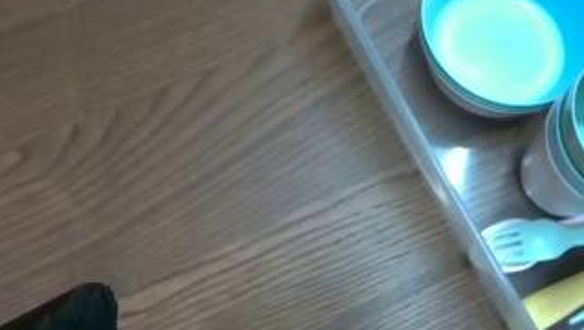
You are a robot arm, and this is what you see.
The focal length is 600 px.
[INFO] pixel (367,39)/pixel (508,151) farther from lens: Pixel (508,151).
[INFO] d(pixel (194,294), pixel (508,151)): 22.8 centimetres.
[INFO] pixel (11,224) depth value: 42.7 centimetres.
